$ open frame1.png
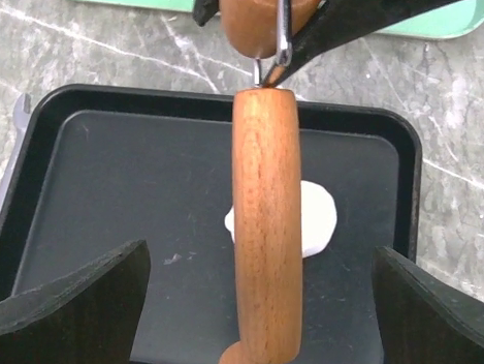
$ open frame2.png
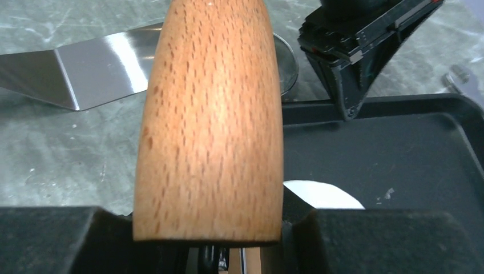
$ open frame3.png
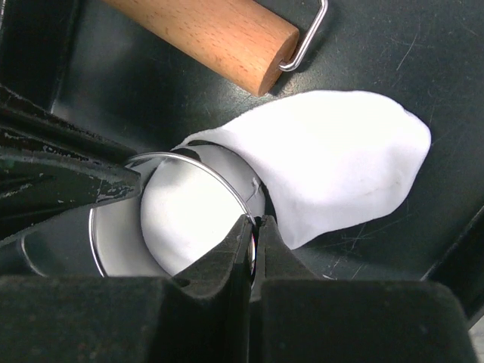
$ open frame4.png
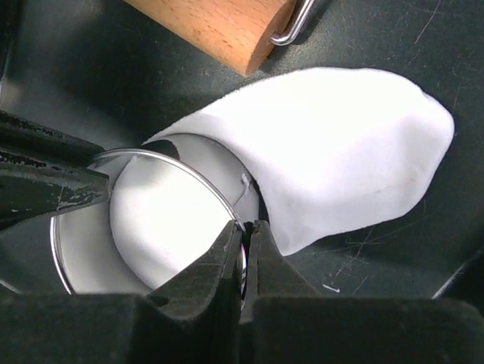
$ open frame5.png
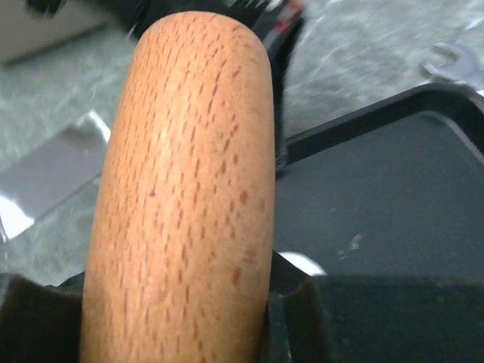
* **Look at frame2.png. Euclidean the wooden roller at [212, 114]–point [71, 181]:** 20.0 centimeters.
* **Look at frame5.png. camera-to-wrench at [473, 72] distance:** 32.4 centimeters.
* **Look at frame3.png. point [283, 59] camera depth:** 12.9 centimeters.
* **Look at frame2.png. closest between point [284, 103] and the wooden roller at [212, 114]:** The wooden roller at [212, 114].
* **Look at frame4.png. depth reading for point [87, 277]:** 16.9 centimeters.
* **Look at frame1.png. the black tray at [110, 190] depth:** 40.8 centimeters.
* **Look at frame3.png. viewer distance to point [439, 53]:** 12.3 centimeters.
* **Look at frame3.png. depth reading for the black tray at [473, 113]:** 12.5 centimeters.
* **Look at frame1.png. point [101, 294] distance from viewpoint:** 11.0 centimeters.
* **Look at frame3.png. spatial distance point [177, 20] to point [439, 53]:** 10.3 centimeters.
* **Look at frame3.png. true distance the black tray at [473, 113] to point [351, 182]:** 5.6 centimeters.
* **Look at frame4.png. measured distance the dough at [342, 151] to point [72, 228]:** 11.4 centimeters.
